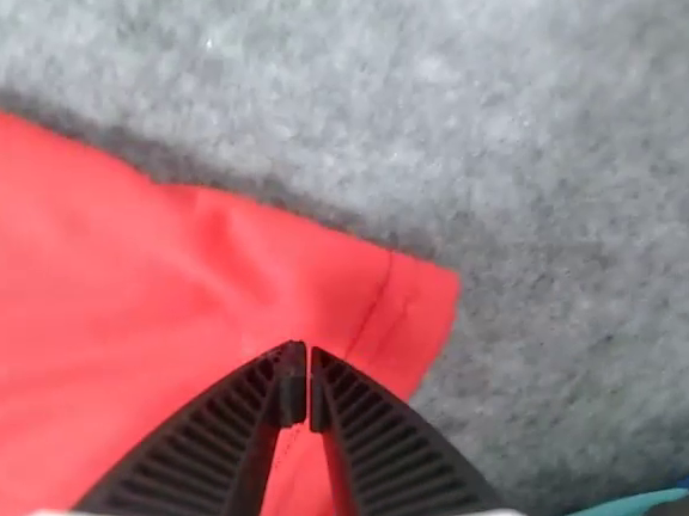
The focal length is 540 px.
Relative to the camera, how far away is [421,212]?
5.08 inches

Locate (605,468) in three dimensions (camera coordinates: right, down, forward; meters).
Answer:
(0.076, 0.061, 0.156)

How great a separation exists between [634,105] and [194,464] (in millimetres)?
119

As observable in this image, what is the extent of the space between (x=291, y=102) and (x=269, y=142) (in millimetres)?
10

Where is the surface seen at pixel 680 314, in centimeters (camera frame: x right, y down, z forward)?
(8.8, 1.5, 14.1)

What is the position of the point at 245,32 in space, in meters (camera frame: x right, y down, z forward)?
(-0.021, -0.047, 0.115)

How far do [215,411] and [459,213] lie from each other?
0.071 meters

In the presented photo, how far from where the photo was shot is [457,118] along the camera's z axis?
123mm

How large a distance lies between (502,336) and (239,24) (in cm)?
9.7

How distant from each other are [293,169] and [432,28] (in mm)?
43

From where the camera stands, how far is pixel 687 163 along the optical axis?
0.423 feet

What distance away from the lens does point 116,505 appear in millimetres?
79

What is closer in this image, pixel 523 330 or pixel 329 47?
pixel 329 47

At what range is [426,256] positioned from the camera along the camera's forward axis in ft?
0.435

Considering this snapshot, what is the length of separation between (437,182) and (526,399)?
66 millimetres

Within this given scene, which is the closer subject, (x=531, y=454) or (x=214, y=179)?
(x=214, y=179)

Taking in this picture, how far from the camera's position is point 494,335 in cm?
14.0

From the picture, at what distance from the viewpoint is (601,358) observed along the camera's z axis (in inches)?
5.67

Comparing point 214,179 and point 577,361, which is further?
point 577,361

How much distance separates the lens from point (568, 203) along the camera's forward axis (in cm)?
13.0

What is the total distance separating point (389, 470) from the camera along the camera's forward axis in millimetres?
89
